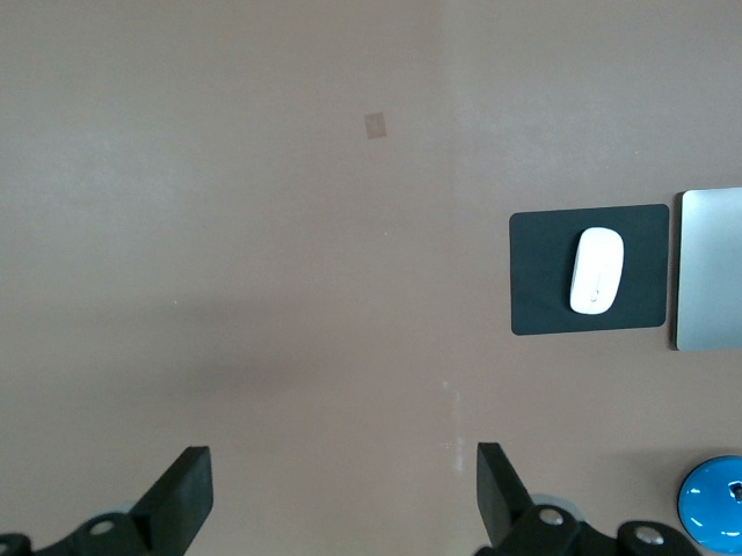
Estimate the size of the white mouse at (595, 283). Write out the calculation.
Physical span ≈ 11.2 cm
Opposite edges: (590, 315), (604, 229)
Span in pixels = √((604 − 590)² + (315 − 229)²) = 87 px
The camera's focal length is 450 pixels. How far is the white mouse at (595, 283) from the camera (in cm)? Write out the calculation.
Depth = focal length × physical span ÷ span in pixels = 450 × 11.2 ÷ 87 = 57.9 cm
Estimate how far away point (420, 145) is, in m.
0.559
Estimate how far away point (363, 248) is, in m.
0.580
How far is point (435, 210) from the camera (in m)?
0.572
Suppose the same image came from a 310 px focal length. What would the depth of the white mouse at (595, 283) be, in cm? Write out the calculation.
Depth = focal length × physical span ÷ span in pixels = 310 × 11.2 ÷ 87 = 39.9 cm
